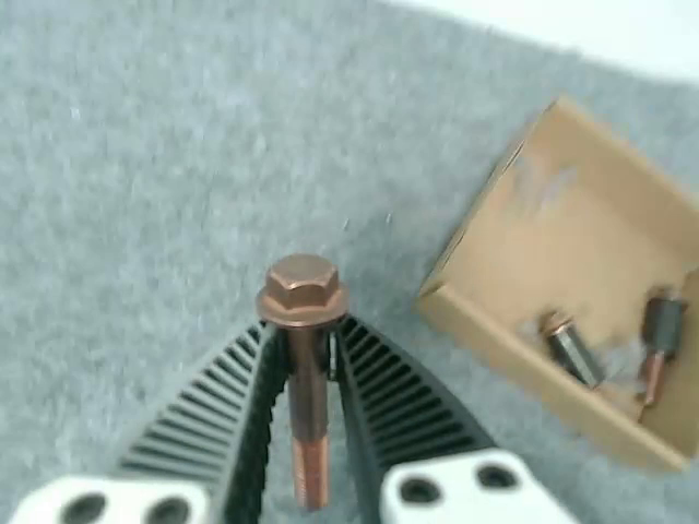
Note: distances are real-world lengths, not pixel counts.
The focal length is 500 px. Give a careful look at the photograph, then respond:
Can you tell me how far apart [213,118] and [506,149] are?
18.3 centimetres

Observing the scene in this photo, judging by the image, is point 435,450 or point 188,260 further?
point 188,260

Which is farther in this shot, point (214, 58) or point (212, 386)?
point (214, 58)

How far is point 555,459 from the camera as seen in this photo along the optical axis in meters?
0.260

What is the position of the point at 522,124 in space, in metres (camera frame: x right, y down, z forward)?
(0.120, -0.090, 0.330)

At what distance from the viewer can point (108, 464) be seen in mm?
77

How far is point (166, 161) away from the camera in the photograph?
0.255 metres

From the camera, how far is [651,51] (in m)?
0.381

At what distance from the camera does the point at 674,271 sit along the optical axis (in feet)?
1.024

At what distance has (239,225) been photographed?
0.258 meters

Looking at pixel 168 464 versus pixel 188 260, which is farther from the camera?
pixel 188 260

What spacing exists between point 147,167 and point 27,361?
0.105 m

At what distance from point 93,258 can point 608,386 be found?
0.913ft

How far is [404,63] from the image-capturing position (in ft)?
1.032

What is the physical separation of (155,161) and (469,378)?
7.80 inches

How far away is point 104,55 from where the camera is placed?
258 millimetres

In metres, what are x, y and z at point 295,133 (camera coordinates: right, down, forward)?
(-0.026, -0.072, 0.282)

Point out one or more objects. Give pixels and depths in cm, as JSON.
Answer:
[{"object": "cardboard box", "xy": [512, 342], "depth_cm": 23.5}, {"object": "copper bolt", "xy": [305, 371], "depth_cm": 11.7}]
